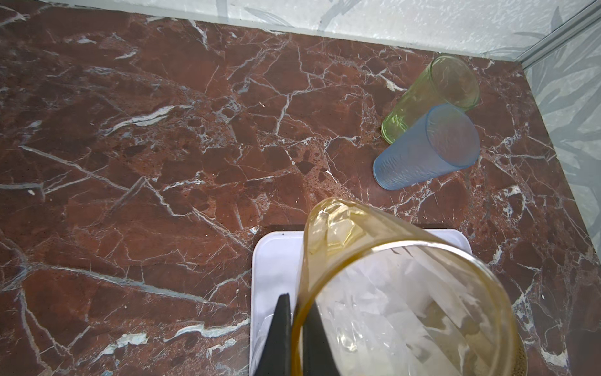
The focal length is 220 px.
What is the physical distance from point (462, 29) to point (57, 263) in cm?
85.0

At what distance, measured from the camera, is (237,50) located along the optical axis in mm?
397

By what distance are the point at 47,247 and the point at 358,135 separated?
470 mm

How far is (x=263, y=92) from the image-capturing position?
38.8 cm

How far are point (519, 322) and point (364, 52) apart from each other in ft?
1.850

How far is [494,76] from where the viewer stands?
1.787 feet

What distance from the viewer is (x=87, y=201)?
291 millimetres

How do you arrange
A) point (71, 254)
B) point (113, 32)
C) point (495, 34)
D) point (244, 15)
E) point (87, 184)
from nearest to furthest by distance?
point (71, 254) < point (87, 184) < point (113, 32) < point (244, 15) < point (495, 34)

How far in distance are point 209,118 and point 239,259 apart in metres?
0.213

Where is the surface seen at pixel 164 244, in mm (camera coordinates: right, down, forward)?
(-183, 71, 298)

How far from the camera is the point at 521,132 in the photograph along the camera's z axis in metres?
0.515

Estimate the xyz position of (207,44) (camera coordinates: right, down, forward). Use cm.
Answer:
(-16.6, -23.9, 38.7)

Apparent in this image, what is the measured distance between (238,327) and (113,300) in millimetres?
156

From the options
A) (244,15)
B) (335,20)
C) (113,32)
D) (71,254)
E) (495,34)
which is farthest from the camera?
(495,34)

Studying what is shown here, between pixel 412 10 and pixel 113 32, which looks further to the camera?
pixel 412 10

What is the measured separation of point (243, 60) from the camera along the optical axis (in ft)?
1.295

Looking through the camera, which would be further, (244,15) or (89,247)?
(244,15)

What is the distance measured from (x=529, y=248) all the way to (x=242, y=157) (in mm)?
583

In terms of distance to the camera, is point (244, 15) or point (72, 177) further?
point (244, 15)

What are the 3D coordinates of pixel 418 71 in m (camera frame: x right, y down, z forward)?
(0.268, -0.248, 0.488)

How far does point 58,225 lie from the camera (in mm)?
278

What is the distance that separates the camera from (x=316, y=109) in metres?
0.404

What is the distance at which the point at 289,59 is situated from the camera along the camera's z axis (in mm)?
417
